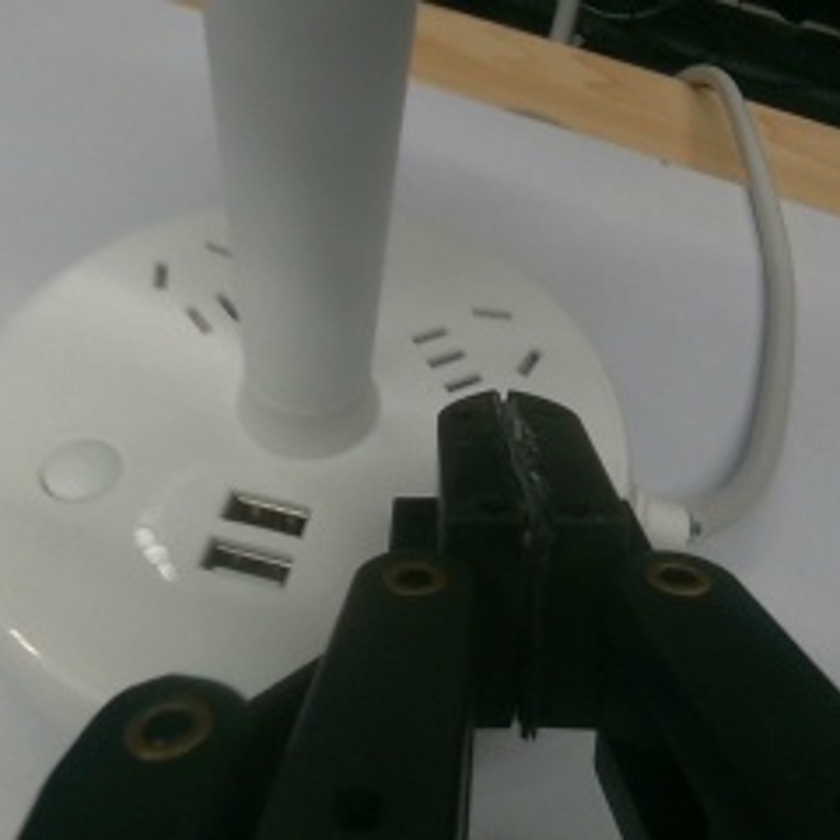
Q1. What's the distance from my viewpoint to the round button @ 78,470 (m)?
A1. About 0.121 m.

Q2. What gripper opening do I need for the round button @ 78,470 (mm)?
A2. Looks like 12 mm.

